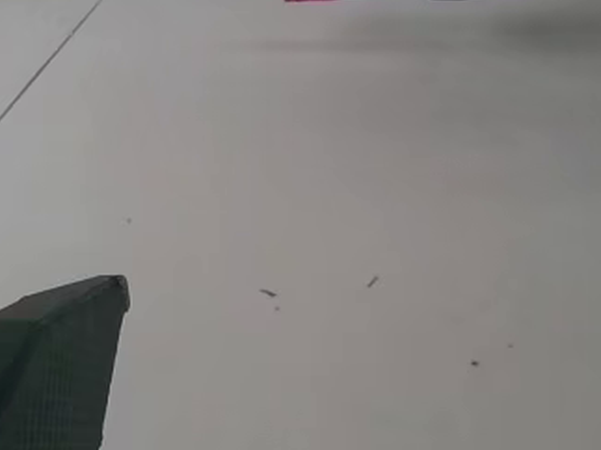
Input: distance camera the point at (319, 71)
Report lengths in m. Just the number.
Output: 0.343
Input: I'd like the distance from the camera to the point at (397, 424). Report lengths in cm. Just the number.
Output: 20.2
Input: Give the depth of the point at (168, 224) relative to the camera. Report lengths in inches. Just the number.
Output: 10.8
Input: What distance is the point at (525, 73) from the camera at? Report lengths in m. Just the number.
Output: 0.324
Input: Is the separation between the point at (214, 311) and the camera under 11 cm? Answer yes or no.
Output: no
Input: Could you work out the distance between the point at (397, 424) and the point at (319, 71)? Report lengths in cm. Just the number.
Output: 19.1
